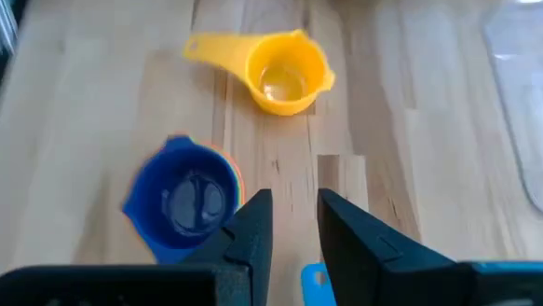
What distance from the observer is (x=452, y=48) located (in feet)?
1.035

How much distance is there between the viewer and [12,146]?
0.284m

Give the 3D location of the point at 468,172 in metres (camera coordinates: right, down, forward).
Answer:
(0.181, 0.018, 0.277)

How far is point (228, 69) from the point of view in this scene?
0.264 m

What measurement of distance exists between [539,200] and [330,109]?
0.203m

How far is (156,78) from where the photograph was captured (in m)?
0.305

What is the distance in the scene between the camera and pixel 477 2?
33.3cm

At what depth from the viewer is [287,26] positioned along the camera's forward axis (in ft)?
1.062

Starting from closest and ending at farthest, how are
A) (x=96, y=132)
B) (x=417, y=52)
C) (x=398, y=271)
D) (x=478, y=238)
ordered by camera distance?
(x=398, y=271) < (x=478, y=238) < (x=96, y=132) < (x=417, y=52)

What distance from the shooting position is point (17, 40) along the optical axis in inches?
12.58

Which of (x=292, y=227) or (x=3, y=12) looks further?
(x=3, y=12)

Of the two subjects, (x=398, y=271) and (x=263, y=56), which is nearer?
(x=398, y=271)

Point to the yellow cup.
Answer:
(282, 71)

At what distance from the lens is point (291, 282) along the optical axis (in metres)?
0.250

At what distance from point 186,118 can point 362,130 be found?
170 millimetres

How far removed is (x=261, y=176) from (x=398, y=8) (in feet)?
0.790

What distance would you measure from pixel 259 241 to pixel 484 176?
28.8cm

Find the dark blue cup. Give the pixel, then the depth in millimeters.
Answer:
(189,197), 255 millimeters

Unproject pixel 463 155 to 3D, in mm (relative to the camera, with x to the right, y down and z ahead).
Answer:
(180, 2, 281)
